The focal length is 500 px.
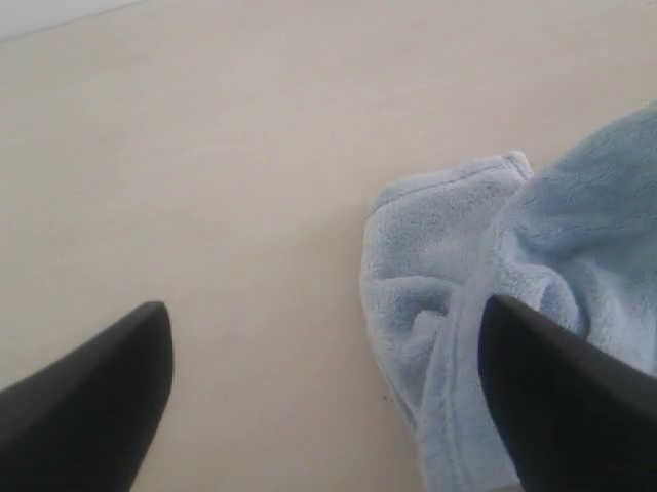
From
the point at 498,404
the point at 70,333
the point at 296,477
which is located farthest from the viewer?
the point at 70,333

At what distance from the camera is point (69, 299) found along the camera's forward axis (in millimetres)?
398

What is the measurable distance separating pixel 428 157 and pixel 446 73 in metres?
0.098

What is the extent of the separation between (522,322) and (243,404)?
10.66 inches

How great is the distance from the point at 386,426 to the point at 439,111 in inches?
10.50

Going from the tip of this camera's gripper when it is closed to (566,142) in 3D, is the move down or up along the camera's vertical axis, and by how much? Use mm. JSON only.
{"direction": "up", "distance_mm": 97}

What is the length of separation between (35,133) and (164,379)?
1.554 ft

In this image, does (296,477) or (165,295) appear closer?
(296,477)

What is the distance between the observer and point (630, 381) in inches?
3.16

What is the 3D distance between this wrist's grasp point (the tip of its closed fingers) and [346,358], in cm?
23.0

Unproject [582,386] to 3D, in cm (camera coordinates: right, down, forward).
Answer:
(4.1, 2.6, 8.1)

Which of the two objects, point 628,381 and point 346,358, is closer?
point 628,381

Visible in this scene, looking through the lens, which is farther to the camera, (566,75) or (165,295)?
(566,75)

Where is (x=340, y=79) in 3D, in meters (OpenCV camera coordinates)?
(0.013, -0.137, 0.482)

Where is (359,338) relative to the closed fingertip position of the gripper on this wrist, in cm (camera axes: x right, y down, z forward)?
(2.1, 4.7, 22.7)

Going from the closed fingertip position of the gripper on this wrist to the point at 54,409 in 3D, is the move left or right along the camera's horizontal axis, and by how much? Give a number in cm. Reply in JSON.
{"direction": "left", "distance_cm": 3.9}

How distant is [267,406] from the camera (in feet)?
1.092

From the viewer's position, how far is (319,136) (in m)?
0.449

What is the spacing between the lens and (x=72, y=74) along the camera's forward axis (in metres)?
0.539

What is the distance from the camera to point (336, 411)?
32.5 cm

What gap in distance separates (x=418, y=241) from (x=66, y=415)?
0.938ft

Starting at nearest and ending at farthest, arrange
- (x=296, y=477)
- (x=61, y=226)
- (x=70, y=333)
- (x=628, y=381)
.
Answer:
(x=628, y=381) < (x=296, y=477) < (x=70, y=333) < (x=61, y=226)

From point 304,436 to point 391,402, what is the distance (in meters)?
0.059

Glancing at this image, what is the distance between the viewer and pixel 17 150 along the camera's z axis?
491 mm

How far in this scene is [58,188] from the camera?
45.9cm

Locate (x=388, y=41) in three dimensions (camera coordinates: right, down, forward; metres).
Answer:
(0.061, -0.179, 0.499)

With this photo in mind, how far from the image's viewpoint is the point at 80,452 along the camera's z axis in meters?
0.078
